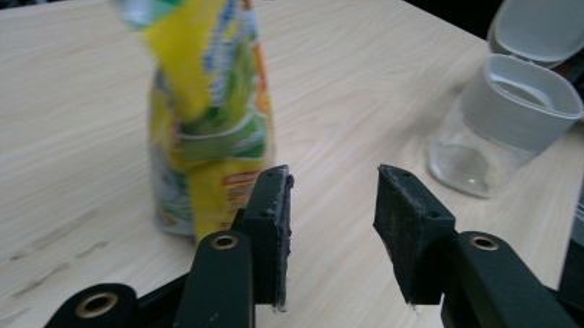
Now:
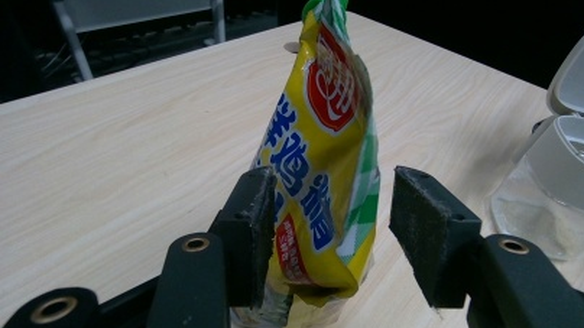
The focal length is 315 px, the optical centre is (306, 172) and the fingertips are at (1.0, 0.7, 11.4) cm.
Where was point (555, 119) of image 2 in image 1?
[488, 57]
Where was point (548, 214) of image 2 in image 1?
[478, 156]
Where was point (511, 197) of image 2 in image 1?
[447, 140]
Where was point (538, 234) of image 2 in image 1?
[468, 175]
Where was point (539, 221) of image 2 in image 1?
[471, 163]
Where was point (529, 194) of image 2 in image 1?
[462, 135]
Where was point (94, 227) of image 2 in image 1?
[26, 143]
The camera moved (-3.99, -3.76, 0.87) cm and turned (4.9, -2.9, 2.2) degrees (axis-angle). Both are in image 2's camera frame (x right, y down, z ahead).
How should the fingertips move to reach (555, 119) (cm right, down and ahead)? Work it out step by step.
In image 1: (488, 57)
Lens distortion: small
Without the rotation = (488, 57) rotated by (-4.9, 2.9, -2.2) degrees = (500, 77)
Parallax in x = 500 - 555 = -55 px
Pixels from centre = 500 - 306 = 194 px
Depth = (focal length * move right - pixels from centre * move ahead) / parallax = (315 * (-3.99) - 194 * 0.87) / (-55) = (-1256.85 - 168.78) / (-55) = -1425.63 / (-55) = 25.9 cm
Right of the camera ≈ 20.7 cm
Down from the camera ≈ -4.4 cm
From the fingertips = (right, down, depth) - fingertips = (20.7, -4.4, 25.9) - (1.0, 0.7, 11.4) = (19.7, -5.1, 14.5) cm
Between the fingers? no
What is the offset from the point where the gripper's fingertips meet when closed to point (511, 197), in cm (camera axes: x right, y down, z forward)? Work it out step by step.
In image 1: (447, 140)
Lens distortion: small
Without the rotation = (447, 140) rotated by (-4.9, 2.9, -2.2) degrees = (465, 161)
Parallax in x = 465 - 511 = -46 px
Pixels from centre = 465 - 306 = 159 px
Depth = (focal length * move right - pixels from centre * move ahead) / parallax = (315 * (-3.99) - 159 * 0.87) / (-46) = (-1256.85 - 138.33) / (-46) = -1395.18 / (-46) = 30.3 cm
Right of the camera = (x - centre x) * depth / focal length = (511 - 306) * 30.3 / 315 = 19.7 cm
Down from the camera = (y - centre y) * depth / focal length = (197 - 172) * 30.3 / 315 = 2.4 cm
From the fingertips = (right, down, depth) - fingertips = (19.7, 2.4, 30.3) - (1.0, 0.7, 11.4) = (18.7, 1.7, 18.9) cm
Between the fingers? no
